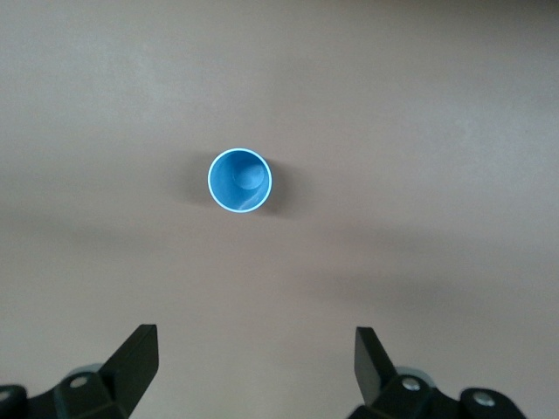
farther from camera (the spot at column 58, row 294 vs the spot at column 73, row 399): the spot at column 58, row 294
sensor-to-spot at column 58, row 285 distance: 55.2 centimetres
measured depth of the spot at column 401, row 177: 51.6 centimetres
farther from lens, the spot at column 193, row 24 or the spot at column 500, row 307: the spot at column 500, row 307
